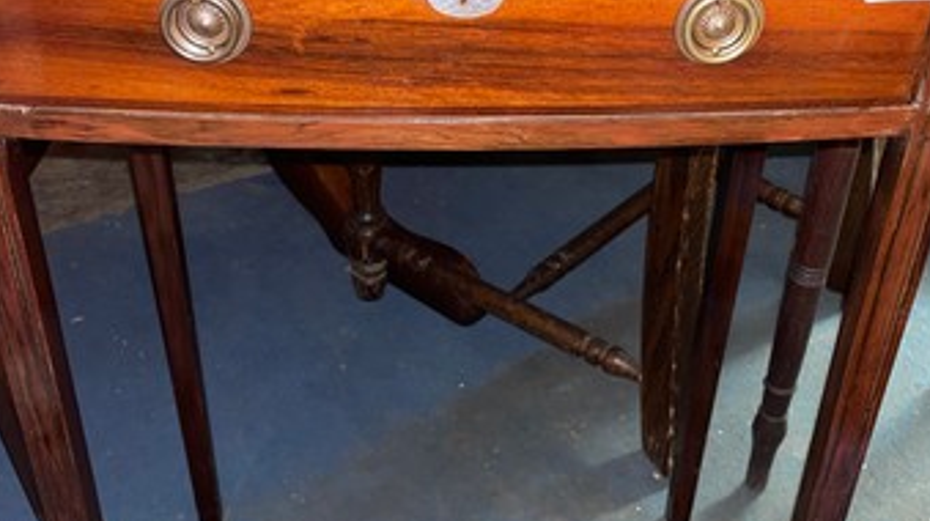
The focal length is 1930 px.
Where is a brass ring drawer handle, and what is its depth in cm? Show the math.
Location: (204, 20)
Opposite edges: (163, 1), (248, 42)
Apparent span = √((248 − 163)² + (42 − 1)²) = 94 px
Real span ≈ 4.3 cm
Depth = focal length × real span / apparent span = 1930 × 4.3 / 94 = 88.3 cm
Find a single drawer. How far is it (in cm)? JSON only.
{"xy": [445, 31], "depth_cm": 87.4}
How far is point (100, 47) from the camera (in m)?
0.880
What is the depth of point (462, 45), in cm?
87.8
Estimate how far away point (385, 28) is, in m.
0.872
